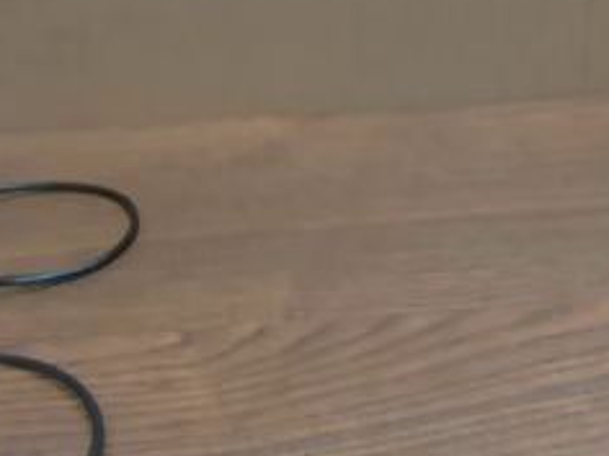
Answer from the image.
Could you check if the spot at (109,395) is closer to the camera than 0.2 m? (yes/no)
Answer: No
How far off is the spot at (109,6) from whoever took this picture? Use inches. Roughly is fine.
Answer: 23 in from the camera.
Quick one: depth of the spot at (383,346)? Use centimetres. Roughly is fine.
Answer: The spot at (383,346) sits about 38 cm away.
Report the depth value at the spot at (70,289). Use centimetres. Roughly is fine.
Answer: 45 cm.
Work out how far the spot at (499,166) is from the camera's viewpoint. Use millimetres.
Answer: It's 517 mm away.
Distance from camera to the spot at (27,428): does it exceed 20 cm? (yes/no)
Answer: Yes
